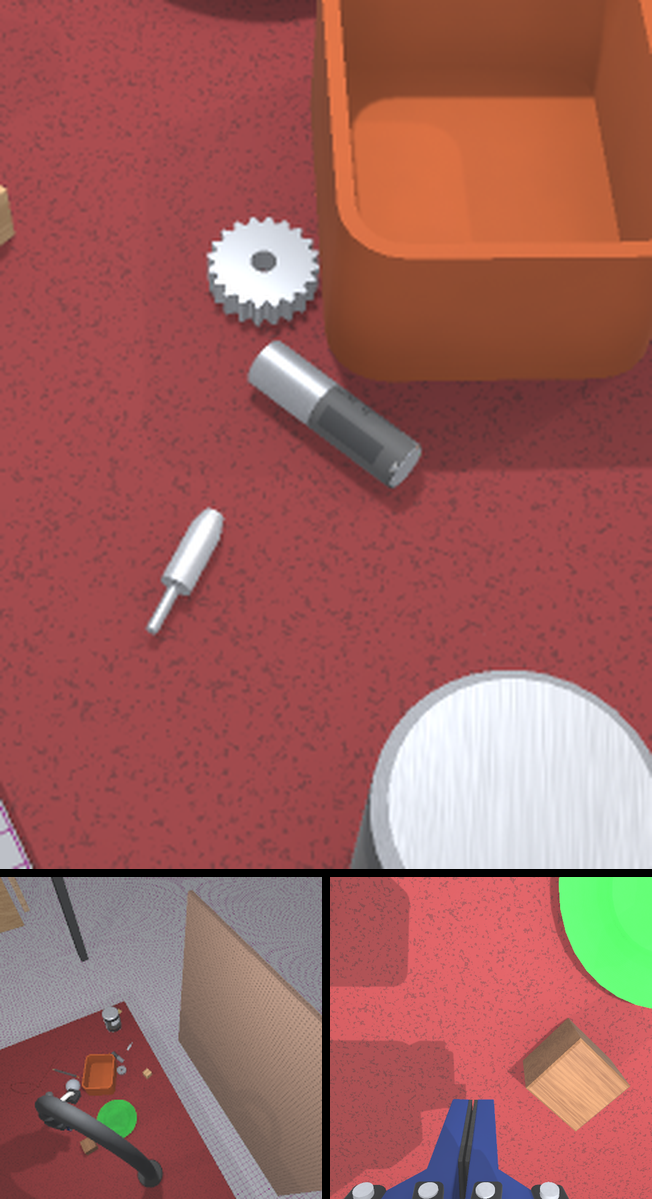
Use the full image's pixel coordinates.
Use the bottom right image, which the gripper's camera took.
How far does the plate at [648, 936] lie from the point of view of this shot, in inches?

Approx. 8.2in.

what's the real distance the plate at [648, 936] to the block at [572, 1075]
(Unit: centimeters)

Approx. 10.2cm.

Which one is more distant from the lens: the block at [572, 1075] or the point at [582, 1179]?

The point at [582, 1179].

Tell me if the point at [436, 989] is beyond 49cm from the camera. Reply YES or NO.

NO.

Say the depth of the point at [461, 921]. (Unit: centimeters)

Approx. 21.6cm.

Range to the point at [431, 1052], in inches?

Approx. 9.7in.

